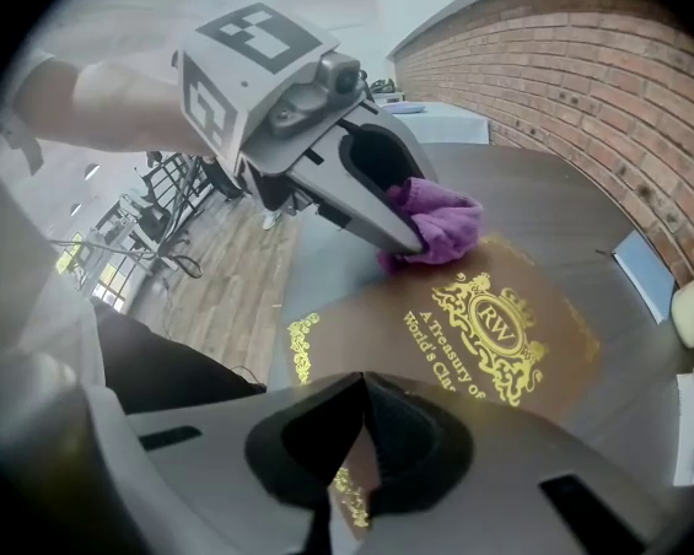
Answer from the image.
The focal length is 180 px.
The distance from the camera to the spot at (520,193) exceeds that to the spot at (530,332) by 15.0 cm.
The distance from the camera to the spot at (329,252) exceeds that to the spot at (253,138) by 15.8 cm.
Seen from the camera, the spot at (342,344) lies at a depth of 12.4 cm.
